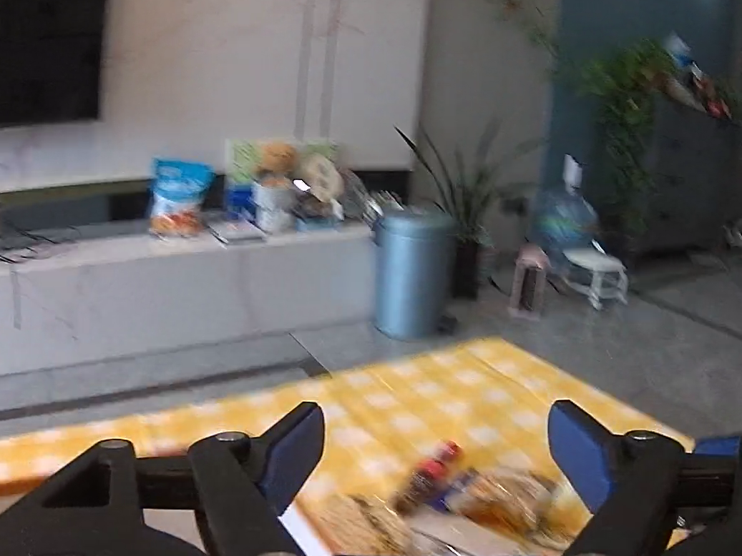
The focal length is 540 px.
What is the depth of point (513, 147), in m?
2.375
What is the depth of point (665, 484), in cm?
8.0
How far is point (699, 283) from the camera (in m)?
2.702
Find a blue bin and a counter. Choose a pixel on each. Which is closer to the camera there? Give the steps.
Blue bin: at (412, 272), depth ≈ 167.6 cm
Counter: at (433, 386), depth ≈ 64.8 cm
Depths: 64.8 < 167.6
Closer to the camera: counter
